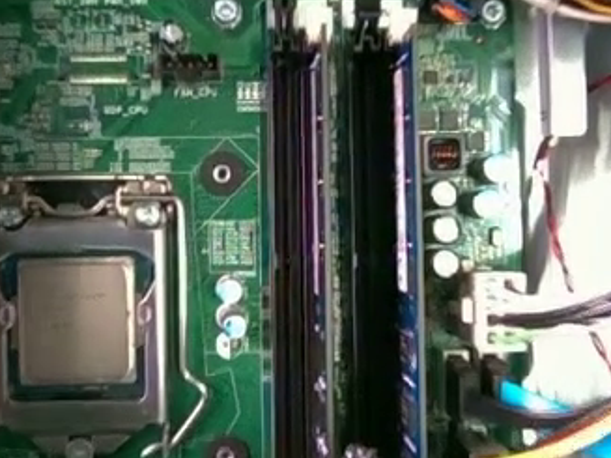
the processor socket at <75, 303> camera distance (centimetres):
19.0
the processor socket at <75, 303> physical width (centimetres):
2.9
